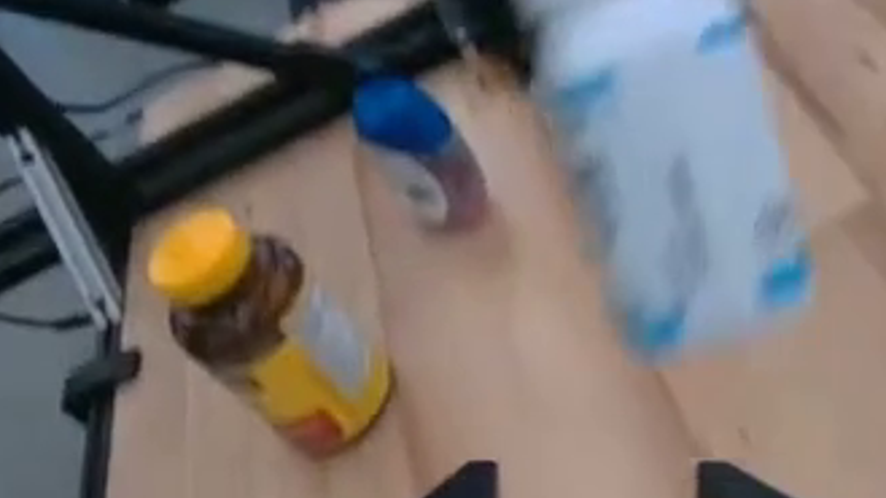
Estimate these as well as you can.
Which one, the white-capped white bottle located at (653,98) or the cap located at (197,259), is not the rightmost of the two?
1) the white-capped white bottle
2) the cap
2
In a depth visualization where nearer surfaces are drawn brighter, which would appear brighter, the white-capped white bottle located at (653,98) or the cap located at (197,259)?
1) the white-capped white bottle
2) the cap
1
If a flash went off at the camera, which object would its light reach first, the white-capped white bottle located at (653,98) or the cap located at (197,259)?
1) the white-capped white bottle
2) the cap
1
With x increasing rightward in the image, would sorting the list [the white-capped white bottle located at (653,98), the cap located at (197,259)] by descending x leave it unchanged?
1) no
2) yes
2
